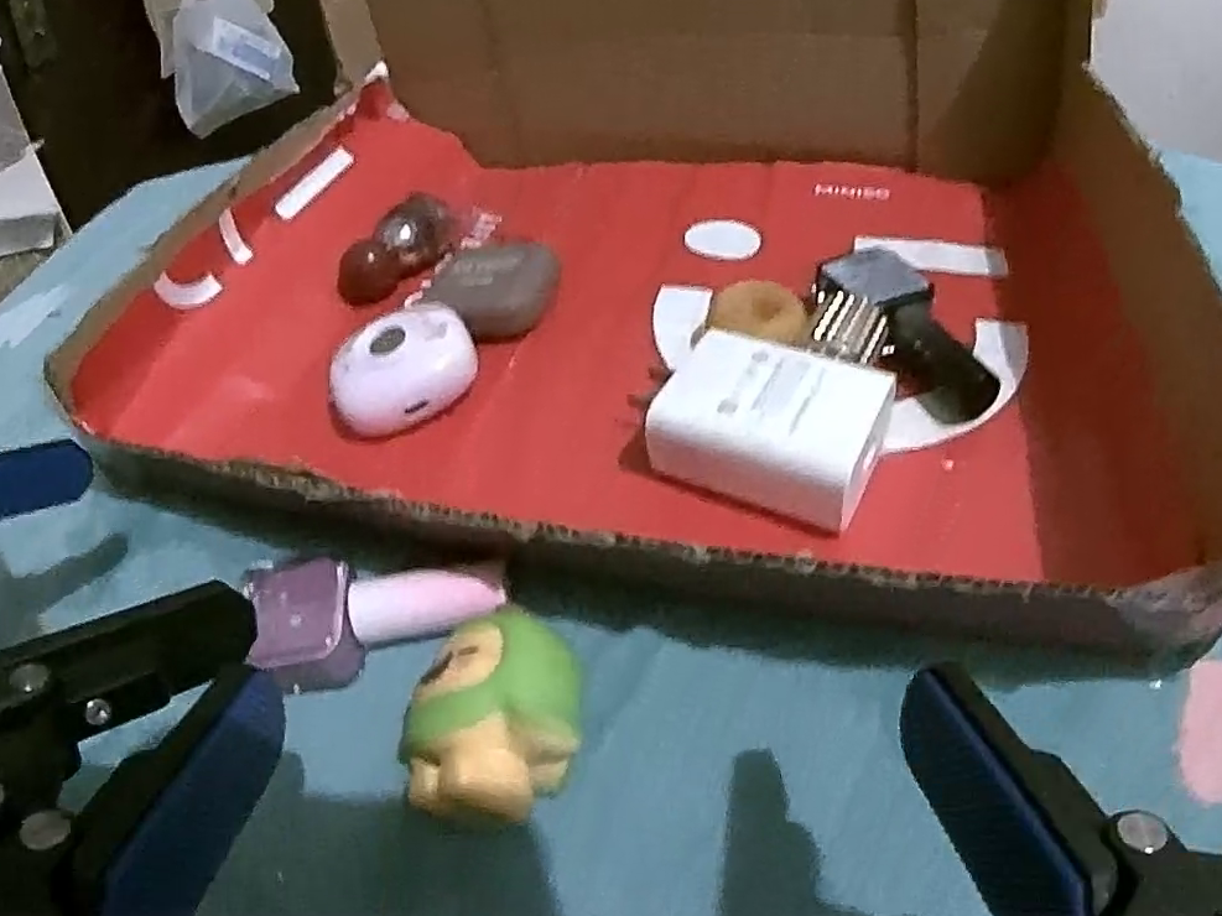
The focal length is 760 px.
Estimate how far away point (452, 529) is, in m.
0.174
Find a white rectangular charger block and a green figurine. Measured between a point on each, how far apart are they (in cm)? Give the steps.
White rectangular charger block: pixel (781, 430), depth: about 18.8 cm
Green figurine: pixel (493, 721), depth: about 13.9 cm
Gap in the image plane: about 8.9 cm
Depth gap = 18.8 - 13.9 = 4.9 cm
Straight-line distance = sqrt(gap in the image plane^2 + depth gap^2) = sqrt(8.9^2 + 4.9^2) = 10.2 cm
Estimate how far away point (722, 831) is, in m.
0.145
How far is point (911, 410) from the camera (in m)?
0.218
